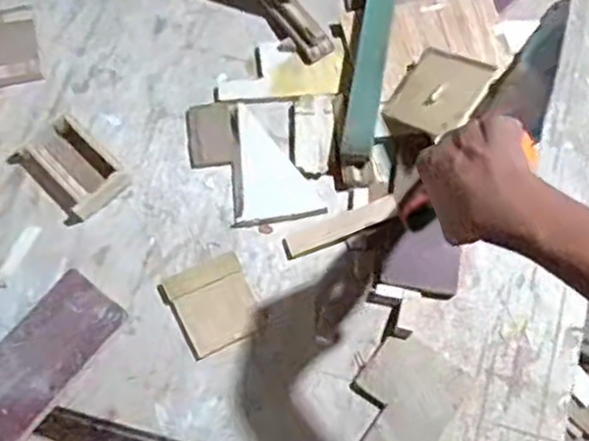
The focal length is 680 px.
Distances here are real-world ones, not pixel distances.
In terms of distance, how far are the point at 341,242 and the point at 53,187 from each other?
35.3 cm

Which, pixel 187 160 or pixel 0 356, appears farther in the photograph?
pixel 187 160

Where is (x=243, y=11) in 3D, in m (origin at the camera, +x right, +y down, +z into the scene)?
(-0.067, -0.276, 0.920)

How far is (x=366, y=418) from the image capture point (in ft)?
2.461

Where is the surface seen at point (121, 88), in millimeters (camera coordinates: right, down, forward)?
(-220, -168, 893)

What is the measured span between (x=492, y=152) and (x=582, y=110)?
465mm

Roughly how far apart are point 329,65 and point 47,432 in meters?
0.579

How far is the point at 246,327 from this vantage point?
79.0 centimetres

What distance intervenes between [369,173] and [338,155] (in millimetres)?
46

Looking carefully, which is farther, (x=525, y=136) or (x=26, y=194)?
(x=26, y=194)

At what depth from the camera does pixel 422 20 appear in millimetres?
893

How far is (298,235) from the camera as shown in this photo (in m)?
0.815

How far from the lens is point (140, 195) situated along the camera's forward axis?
2.745 ft

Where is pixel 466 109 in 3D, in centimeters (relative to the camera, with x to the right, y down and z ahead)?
(19.8, -12.7, 77.5)

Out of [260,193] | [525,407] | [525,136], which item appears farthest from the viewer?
[260,193]

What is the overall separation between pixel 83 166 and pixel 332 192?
30.3cm

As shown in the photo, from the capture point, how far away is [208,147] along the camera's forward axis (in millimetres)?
858

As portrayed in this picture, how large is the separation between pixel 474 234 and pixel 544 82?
492mm

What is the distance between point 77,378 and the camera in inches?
29.84

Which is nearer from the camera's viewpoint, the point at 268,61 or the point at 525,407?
the point at 525,407

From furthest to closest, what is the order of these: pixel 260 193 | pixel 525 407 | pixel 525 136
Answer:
pixel 260 193
pixel 525 407
pixel 525 136

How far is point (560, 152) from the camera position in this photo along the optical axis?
86.6 cm

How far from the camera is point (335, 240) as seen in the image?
80.8cm
